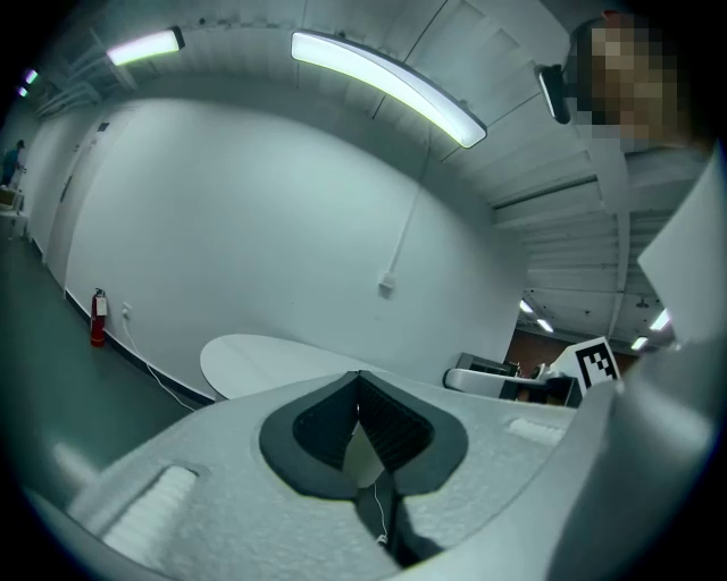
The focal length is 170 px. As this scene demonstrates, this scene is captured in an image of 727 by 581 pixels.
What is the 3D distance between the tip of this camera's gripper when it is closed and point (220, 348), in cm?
74.4

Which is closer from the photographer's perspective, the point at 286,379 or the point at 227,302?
the point at 286,379

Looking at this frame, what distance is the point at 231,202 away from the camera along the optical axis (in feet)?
2.710

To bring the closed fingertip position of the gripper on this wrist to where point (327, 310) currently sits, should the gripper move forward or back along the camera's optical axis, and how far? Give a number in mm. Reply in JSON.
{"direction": "forward", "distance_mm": 936}

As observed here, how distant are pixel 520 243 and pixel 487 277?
0.947 m

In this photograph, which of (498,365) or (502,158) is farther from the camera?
(498,365)

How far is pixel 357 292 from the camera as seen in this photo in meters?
1.097

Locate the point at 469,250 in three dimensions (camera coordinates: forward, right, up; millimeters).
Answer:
(1390, 967, 354)

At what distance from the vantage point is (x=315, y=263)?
1.010 m

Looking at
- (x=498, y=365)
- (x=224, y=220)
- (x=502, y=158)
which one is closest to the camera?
(x=224, y=220)

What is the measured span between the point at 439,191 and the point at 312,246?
44.79 inches

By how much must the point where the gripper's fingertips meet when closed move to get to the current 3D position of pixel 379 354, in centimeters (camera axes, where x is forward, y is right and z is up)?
(105.7, 11.1, -41.4)

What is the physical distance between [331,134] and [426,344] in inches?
69.31

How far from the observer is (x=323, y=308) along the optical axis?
40.84 inches

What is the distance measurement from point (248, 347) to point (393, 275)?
935 mm

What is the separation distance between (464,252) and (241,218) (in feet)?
5.575

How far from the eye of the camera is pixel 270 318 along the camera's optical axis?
94.3 cm

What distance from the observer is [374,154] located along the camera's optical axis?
108.1cm

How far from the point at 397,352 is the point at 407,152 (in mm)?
1596

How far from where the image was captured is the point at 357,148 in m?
1.042

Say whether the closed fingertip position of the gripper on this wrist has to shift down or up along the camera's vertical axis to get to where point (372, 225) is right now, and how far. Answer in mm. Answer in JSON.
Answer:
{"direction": "up", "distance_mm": 482}

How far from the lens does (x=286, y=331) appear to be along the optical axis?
975 mm

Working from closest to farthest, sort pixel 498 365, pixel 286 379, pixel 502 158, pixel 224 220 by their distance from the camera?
pixel 286 379 < pixel 224 220 < pixel 502 158 < pixel 498 365

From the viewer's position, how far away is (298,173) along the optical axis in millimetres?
939

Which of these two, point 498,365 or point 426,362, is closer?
point 426,362

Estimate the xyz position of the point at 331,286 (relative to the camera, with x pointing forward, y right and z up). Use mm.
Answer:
(1045, -198, 16)

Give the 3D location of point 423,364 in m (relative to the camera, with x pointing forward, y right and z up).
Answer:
(1.292, 0.490, -0.622)
